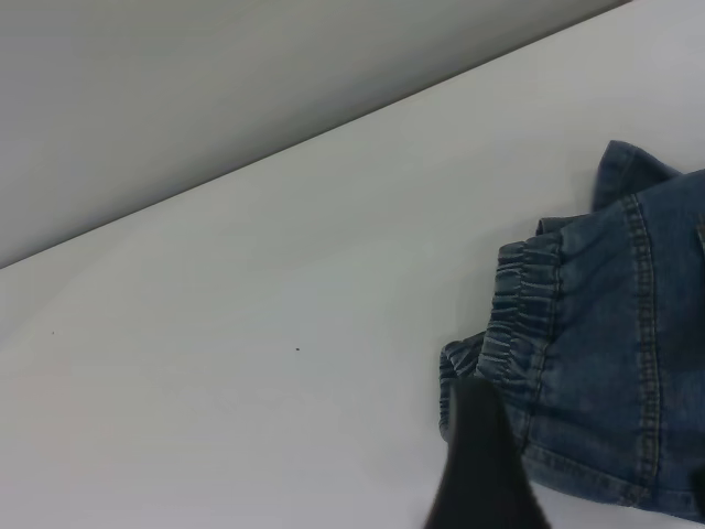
A string stretched from pixel <525, 54> to the grey wall @ <220, 88> would measure 233 millimeters.
Between pixel <90, 353> and pixel <94, 38>, the one that lies farther from the camera is pixel <90, 353>.
Pixel <499, 152> appears at a camera distance of 498 millimeters.
The grey wall @ <220, 88> sits 514 millimeters from the camera.
Measured from the camera, pixel <438, 274> is 489 millimeters away.
